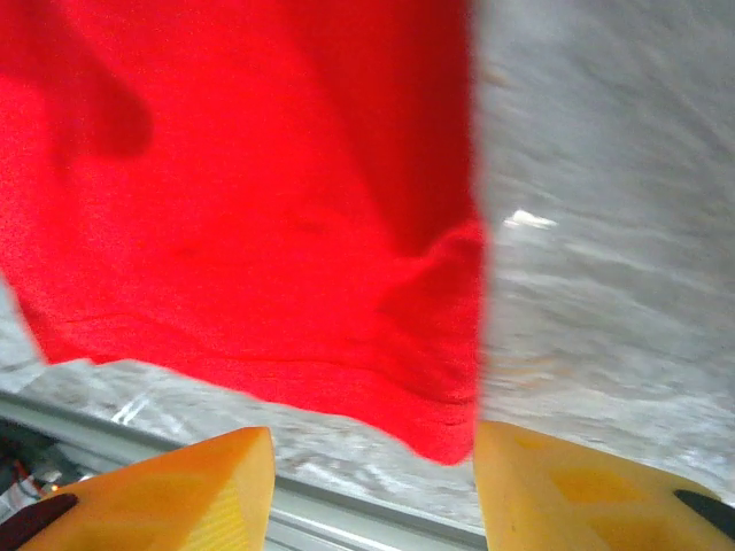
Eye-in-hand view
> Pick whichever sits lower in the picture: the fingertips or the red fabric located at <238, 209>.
The fingertips
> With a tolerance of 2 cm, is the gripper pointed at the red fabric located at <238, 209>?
No
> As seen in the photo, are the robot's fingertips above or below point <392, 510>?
Above
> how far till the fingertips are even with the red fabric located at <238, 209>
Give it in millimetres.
~38 mm
